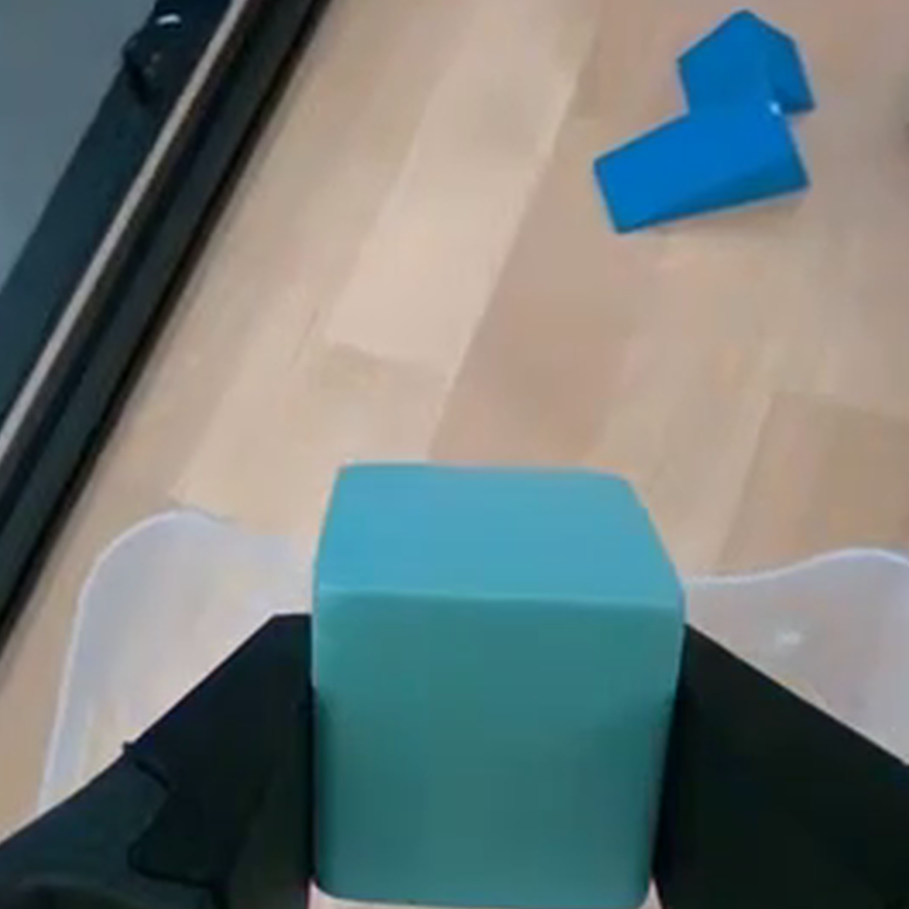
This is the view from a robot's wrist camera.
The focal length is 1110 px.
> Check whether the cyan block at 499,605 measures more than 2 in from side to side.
No.
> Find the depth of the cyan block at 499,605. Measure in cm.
8.5 cm.
